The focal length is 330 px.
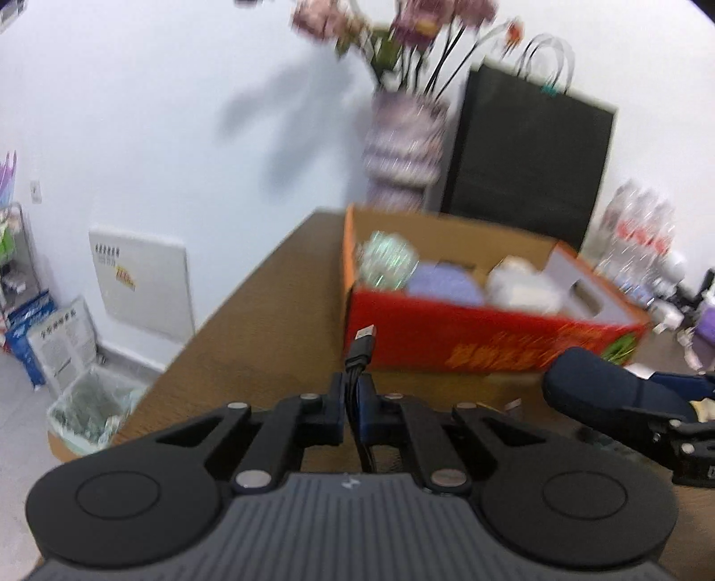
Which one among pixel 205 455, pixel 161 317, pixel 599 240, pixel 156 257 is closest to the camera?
pixel 205 455

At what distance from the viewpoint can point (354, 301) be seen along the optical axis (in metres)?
0.228

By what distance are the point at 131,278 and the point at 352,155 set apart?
0.736m

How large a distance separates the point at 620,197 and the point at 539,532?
0.738m

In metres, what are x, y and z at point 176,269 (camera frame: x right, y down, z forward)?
(-0.468, -0.078, 0.794)

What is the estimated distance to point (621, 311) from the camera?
297 mm

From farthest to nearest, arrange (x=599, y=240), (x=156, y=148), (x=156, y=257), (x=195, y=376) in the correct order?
1. (x=156, y=257)
2. (x=156, y=148)
3. (x=599, y=240)
4. (x=195, y=376)

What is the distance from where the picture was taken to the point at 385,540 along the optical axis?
0.140 ft

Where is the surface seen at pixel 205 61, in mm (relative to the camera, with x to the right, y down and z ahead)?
(-315, -503, 525)

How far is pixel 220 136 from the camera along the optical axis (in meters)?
0.610

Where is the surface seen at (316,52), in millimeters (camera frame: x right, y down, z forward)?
(-71, -463, 501)

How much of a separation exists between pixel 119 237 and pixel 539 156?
1.025 m

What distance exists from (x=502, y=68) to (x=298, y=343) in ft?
1.642

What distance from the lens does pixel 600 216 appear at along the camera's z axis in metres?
0.551

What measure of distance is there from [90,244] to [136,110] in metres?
0.485

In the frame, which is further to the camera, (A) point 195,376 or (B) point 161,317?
(B) point 161,317

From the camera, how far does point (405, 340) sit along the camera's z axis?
0.246m

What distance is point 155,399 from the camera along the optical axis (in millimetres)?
210

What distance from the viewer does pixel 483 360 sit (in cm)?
26.3

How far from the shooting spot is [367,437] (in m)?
0.092

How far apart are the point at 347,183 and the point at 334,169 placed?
1.51 inches

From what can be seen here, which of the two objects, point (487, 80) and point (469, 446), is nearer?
point (469, 446)
